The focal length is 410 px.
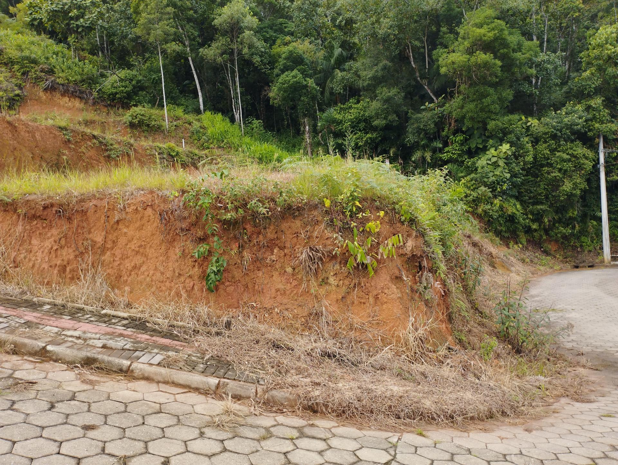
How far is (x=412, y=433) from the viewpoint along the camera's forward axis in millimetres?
3213

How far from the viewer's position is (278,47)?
1071 inches

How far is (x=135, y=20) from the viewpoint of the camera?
2222cm

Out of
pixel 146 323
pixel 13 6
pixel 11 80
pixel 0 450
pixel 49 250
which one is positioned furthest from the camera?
pixel 13 6

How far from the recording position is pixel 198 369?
148 inches

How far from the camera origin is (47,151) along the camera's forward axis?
13.7 m

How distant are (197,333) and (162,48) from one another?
22.0m

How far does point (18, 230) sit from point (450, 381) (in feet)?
20.5

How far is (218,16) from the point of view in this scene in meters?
22.9

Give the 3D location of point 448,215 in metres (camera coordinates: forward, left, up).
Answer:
(6.27, -2.14, 0.26)

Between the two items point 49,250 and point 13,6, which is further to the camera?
point 13,6

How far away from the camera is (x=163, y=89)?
2238 cm

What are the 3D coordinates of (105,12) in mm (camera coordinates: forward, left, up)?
(22828, 11399, 12309)

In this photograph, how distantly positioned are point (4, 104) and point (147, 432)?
19.1 meters

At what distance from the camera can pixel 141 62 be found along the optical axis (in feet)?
80.0

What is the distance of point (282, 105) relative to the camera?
25328mm

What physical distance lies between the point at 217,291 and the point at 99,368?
155 centimetres

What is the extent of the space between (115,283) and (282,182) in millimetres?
2616

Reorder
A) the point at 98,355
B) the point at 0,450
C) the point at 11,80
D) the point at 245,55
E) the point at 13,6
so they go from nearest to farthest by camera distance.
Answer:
the point at 0,450 < the point at 98,355 < the point at 11,80 < the point at 245,55 < the point at 13,6

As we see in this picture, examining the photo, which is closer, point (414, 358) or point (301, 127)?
point (414, 358)

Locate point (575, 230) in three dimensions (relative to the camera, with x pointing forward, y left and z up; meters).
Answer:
(20.61, -13.45, 0.08)

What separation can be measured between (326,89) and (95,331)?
23.5 metres

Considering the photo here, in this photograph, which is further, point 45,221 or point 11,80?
point 11,80
